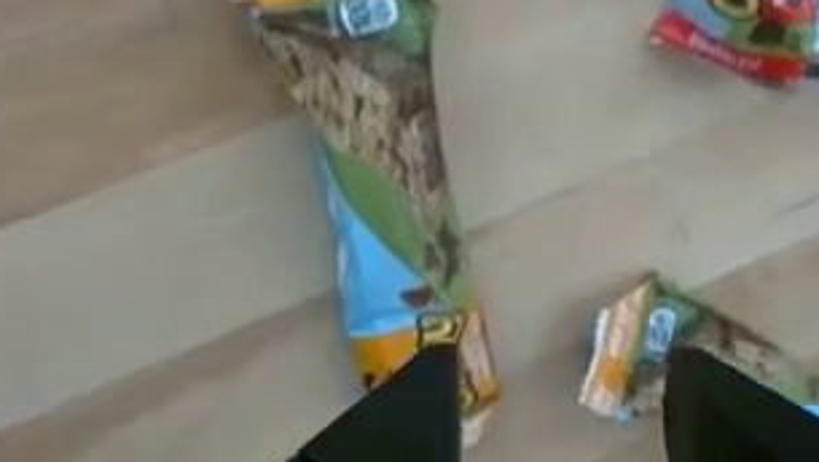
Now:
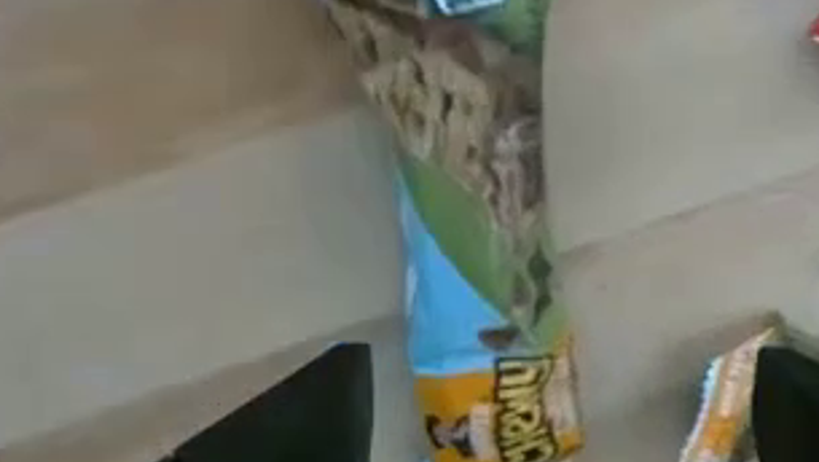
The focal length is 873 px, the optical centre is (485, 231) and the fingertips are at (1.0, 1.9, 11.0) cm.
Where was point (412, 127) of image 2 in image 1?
[333, 125]
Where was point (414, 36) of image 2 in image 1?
[330, 53]
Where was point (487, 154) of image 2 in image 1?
[393, 143]
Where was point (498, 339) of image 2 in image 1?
[416, 299]
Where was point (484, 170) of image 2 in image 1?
[393, 157]
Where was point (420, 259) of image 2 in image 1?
[348, 236]
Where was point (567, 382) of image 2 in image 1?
[480, 337]
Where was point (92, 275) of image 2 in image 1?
[75, 272]
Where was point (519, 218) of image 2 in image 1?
[426, 196]
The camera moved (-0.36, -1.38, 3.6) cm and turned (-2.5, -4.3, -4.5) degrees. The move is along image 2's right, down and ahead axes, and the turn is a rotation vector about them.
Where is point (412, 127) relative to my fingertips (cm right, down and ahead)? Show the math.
In image 1: (333, 125)
Lens distortion: small
With the camera's turn undone = (333, 125) rotated by (2.5, 4.3, 4.5) degrees = (409, 78)
Disparity in y = 78 - 127 = -49 px
Pixels from centre = 78 - 231 = -153 px
Depth = (focal length * move down - pixels from centre * move ahead) / disparity = (873 * (-1.38) - (-153) * 3.6) / (-49) = (-1204.74 - (-550.8)) / (-49) = -653.94 / (-49) = 13.3 cm
Right of the camera = (x - centre x) * depth / focal length = (412 - 485) * 13.3 / 873 = -1.1 cm
Down from the camera = (y - centre y) * depth / focal length = (127 - 231) * 13.3 / 873 = -1.6 cm
From the fingertips = (right, down, depth) - fingertips = (-1.1, -1.6, 13.3) - (1.0, 1.9, 11.0) = (-2.1, -3.5, 2.3) cm
Would closing now pinch that exact spot? no
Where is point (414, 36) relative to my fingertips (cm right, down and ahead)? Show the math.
In image 1: (330, 53)
Lens distortion: small
With the camera's turn undone = (330, 53) rotated by (2.5, 4.3, 4.5) degrees = (411, 6)
Disparity in y = 6 - 36 = -30 px
Pixels from centre = 6 - 231 = -225 px
Depth = (focal length * move down - pixels from centre * move ahead) / disparity = (873 * (-1.38) - (-225) * 3.6) / (-30) = (-1204.74 - (-810)) / (-30) = -394.74 / (-30) = 13.2 cm
Right of the camera = (x - centre x) * depth / focal length = (414 - 485) * 13.2 / 873 = -1.1 cm
Down from the camera = (y - centre y) * depth / focal length = (36 - 231) * 13.2 / 873 = -2.9 cm
From the fingertips = (right, down, depth) - fingertips = (-1.1, -2.9, 13.2) - (1.0, 1.9, 11.0) = (-2.1, -4.8, 2.2) cm
Would closing now pinch that exact spot? no
